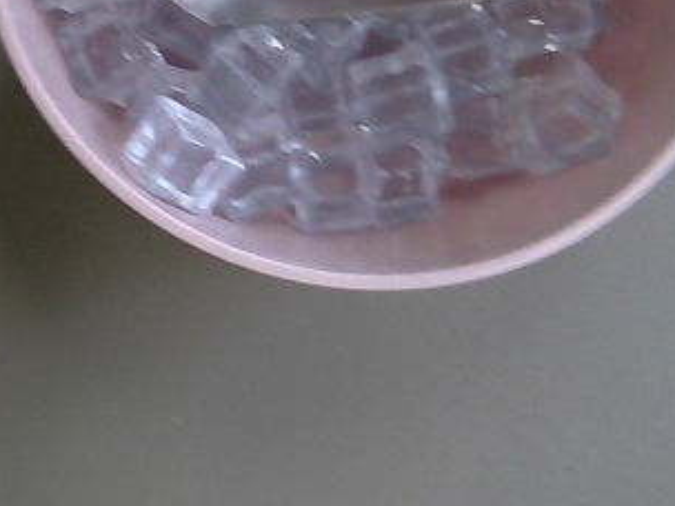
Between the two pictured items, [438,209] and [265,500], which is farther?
[265,500]

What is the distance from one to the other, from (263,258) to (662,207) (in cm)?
16.7

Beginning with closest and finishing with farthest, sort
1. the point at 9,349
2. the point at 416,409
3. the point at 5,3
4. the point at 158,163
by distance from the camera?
the point at 5,3
the point at 158,163
the point at 9,349
the point at 416,409

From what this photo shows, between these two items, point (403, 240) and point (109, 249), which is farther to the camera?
point (109, 249)

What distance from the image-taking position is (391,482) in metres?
0.343

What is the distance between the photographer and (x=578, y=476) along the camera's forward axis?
1.160 feet

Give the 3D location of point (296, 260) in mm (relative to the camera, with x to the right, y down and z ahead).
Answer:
(-10, 2, 262)

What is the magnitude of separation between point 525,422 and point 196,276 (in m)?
0.117

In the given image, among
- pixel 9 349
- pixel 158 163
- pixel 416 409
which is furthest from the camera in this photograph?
pixel 416 409

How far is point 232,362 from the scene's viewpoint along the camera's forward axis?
1.096 feet

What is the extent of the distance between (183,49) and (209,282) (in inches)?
3.31

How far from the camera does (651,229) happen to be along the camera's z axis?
0.360 metres

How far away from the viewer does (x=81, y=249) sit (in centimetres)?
32.6

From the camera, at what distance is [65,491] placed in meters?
0.324

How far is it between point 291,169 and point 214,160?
0.077 ft

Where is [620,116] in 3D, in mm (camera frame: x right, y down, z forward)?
(79, -39, 303)

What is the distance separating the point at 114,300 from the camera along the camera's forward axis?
32.8cm

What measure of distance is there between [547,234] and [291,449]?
0.364 ft

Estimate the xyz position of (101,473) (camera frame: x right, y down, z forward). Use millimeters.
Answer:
(-75, 70, 326)

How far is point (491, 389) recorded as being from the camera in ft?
1.145

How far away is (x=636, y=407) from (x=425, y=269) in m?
0.117

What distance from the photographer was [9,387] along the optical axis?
1.054 feet

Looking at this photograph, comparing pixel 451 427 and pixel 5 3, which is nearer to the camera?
pixel 5 3
